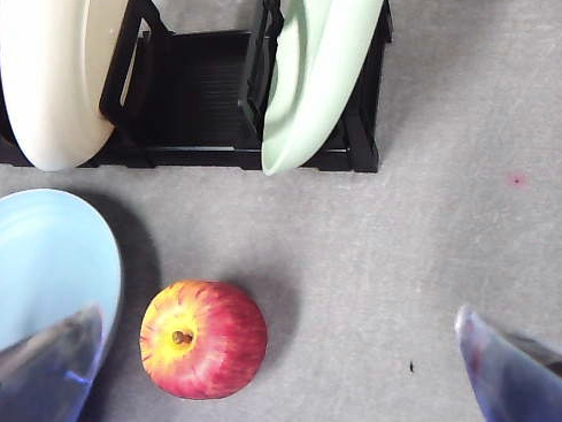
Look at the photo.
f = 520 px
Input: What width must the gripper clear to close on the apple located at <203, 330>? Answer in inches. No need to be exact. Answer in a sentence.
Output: A gripper closing on the apple located at <203, 330> needs an opening of about 3 inches.
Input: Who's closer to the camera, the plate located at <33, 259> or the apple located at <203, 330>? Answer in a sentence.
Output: Of the apple located at <203, 330> and the plate located at <33, 259>, the one nearer the lens is the apple.
